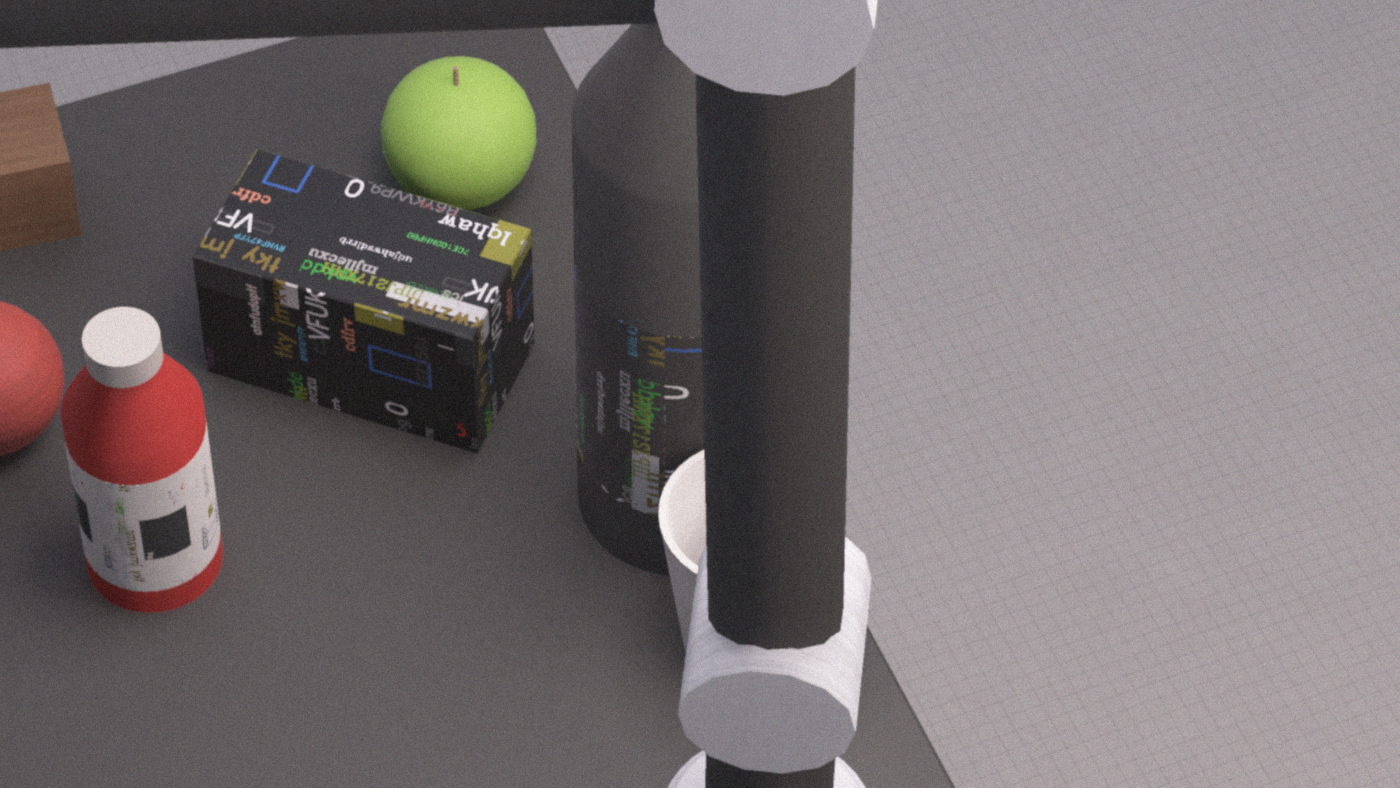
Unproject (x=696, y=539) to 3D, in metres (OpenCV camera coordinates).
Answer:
(-0.001, 0.059, 1.631)

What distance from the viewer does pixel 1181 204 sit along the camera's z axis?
263.5 cm

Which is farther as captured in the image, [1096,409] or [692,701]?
[1096,409]

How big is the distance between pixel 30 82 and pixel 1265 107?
0.819m

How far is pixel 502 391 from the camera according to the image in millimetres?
1724

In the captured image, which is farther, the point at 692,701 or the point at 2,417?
the point at 2,417

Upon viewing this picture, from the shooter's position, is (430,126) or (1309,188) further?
(1309,188)

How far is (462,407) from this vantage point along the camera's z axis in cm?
169.3

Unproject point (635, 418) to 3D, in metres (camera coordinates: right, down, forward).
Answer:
(-0.025, 0.010, 1.601)

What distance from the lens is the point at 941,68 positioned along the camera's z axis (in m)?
2.709

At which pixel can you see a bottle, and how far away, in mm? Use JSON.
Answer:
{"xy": [141, 467], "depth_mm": 1586}

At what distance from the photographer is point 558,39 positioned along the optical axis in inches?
107.11

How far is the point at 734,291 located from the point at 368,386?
0.446 meters

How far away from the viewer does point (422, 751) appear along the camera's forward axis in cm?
162.0

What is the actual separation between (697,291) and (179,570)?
10.30 inches

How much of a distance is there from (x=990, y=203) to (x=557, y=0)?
146.5 cm

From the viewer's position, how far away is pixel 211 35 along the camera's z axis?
121.3 cm

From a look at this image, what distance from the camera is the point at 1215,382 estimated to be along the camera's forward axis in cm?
254.2
